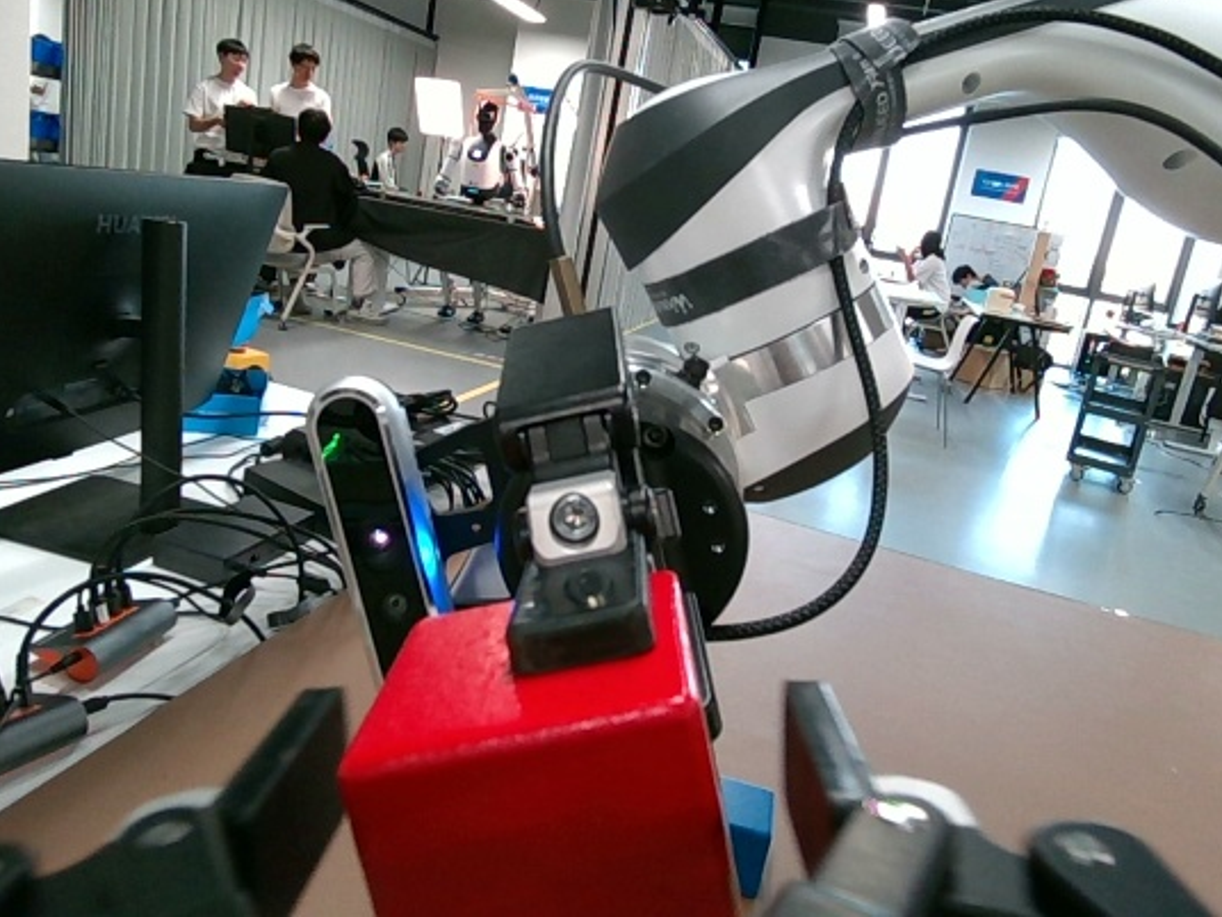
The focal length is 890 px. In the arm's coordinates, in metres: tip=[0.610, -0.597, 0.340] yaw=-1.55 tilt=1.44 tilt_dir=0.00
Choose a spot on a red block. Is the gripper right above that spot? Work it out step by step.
Red block: pixel (502, 792)
Spot straight below the gripper: (567, 713)
Error right in the image: about -0.009 m
Error up in the image: about -0.017 m
Image right, in the arm's axes = (cos(yaw), sin(yaw)) = (cos(-1.55), sin(-1.55)) = (0.021, -1.000)
Image up, in the arm's axes = (-sin(yaw), cos(yaw)) = (1.000, 0.021)
Move = error right * image right + error up * image up = -0.009 * (0.021, -1.000) + (-0.017) * (1.000, 0.021) = (-0.017, 0.009) m
Target = tip + move = (0.610, -0.597) + (-0.017, 0.009) = (0.593, -0.588) m
Distance to move = sqrt((-0.017)^2 + 0.009^2) = 0.019 m
Lined up (within 0.02 m)? 0.019 < 0.02, so yes
